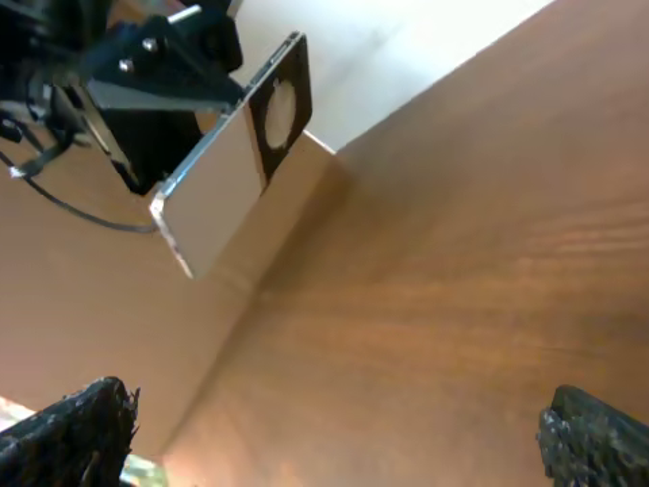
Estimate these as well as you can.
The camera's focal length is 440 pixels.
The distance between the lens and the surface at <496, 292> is 33.9 centimetres.
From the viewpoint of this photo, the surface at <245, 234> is 103.4 centimetres away.
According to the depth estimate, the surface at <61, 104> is 27.7 centimetres from the camera.
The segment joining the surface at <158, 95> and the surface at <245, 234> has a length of 80.4 centimetres.
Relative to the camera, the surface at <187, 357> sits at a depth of 94.7 centimetres.
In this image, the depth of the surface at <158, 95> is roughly 23.8 centimetres.
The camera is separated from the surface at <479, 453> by 27.1 centimetres.
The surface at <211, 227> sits 25.7 centimetres from the camera.
